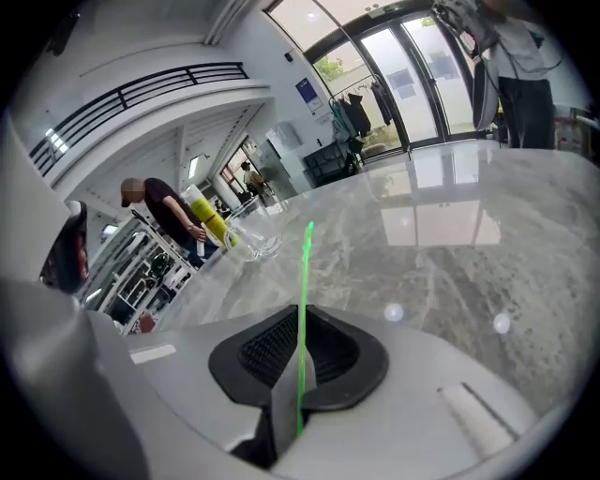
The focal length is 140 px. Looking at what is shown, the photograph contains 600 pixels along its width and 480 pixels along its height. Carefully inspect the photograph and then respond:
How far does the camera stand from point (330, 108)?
6.763ft

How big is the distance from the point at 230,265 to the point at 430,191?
1.423ft

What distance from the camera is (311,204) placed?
35.3 cm

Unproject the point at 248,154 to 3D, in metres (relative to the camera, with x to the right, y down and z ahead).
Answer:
(-1.758, -2.732, 4.137)

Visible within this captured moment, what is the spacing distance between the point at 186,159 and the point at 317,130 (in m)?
3.38

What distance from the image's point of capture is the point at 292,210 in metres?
0.40

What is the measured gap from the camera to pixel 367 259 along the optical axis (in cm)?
14.3

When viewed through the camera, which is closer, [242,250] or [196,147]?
[242,250]

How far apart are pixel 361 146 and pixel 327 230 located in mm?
2916

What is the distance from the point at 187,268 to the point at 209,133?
127.41 inches

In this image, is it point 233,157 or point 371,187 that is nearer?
point 371,187

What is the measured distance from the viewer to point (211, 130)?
8.484 ft

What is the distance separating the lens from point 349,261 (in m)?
0.15

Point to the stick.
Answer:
(305, 280)

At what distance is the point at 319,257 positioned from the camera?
7.36 inches

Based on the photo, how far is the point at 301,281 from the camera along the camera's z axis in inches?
6.69

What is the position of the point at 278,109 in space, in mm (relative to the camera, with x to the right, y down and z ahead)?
(-509, -2820, 2476)

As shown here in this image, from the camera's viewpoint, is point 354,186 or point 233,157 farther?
point 233,157
